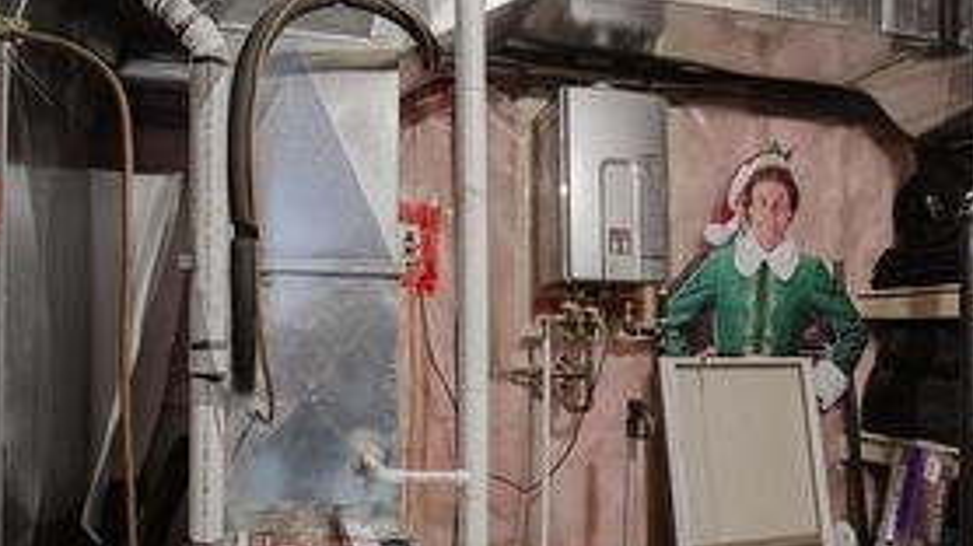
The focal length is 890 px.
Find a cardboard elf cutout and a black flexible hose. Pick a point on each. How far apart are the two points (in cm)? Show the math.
Cardboard elf cutout: at (764, 281), depth ~ 263.0 cm
Black flexible hose: at (246, 134), depth ~ 151.6 cm
Offset across the image ~ 121.4 cm
Depth offset = 263.0 - 151.6 = 111.4 cm
Distance = sqrt(offset across the image**2 + depth offset**2) = sqrt(121.4**2 + 111.4**2) = 164.8 cm
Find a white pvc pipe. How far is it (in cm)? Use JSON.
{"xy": [204, 190], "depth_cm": 160.9}
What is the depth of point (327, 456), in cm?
169.7
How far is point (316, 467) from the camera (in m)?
1.692
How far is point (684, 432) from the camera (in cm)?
245.7
